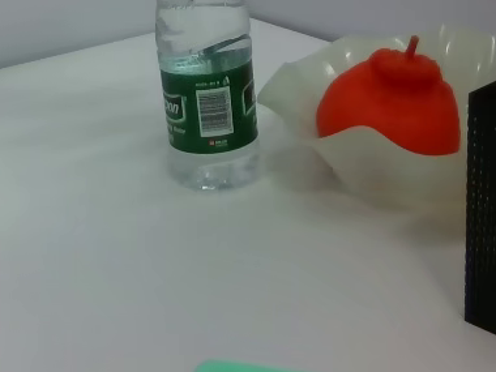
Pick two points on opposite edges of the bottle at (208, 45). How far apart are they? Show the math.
Actual size ≈ 5.7 cm
Edge pixels: (158, 49), (249, 43)
Size in pixels = √((249 − 158)² + (49 − 43)²) = 91 px
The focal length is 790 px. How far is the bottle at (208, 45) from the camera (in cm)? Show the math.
Distance = focal length × actual size / size in pixels = 790 × 5.7 / 91 = 49.5 cm
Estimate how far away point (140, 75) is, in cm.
78.7
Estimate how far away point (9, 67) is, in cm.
87.7
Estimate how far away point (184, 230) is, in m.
0.479
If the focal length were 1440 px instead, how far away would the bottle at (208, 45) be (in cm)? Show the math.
Distance = focal length × actual size / size in pixels = 1440 × 5.7 / 91 = 90.2 cm
